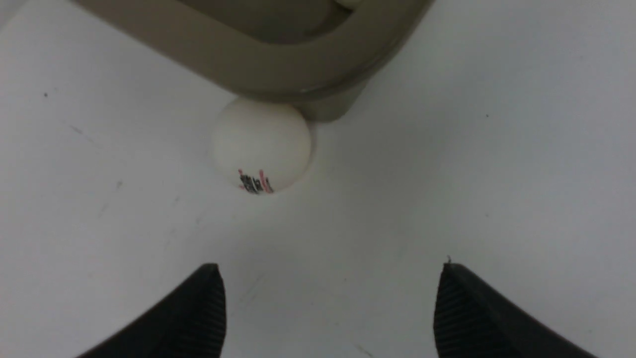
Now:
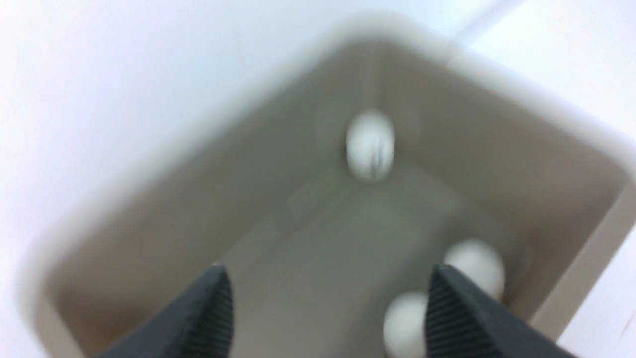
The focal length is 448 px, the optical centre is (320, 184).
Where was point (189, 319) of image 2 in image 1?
on the gripper
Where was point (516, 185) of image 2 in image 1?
out of view
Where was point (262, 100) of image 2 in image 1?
out of view
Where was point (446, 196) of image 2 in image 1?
out of view
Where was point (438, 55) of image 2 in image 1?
out of view
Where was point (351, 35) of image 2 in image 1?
out of view
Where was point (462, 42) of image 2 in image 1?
out of view
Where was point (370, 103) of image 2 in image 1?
out of view
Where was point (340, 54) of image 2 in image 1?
out of view
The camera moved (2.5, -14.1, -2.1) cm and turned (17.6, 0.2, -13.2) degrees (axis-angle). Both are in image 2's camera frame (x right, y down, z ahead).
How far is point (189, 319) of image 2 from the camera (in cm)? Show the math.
In image 1: it moves with the camera, so can't triangulate
Depth ≈ 8.7 cm
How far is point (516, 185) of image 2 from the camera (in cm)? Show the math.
In image 1: out of view, so can't triangulate
Depth ≈ 31.9 cm
